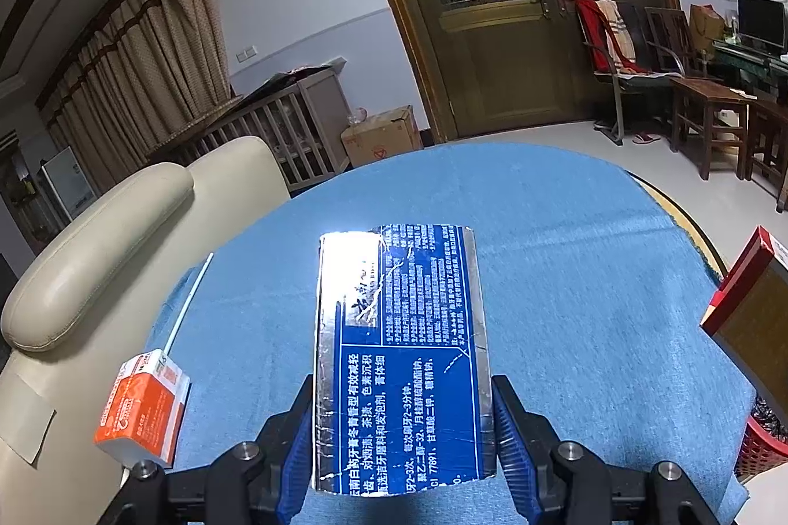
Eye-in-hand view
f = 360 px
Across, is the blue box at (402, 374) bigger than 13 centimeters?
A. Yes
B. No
B
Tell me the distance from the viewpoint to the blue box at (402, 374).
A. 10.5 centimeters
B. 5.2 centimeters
A
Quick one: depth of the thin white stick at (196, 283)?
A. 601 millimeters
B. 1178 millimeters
A
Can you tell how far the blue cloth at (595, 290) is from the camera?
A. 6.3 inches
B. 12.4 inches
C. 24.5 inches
B
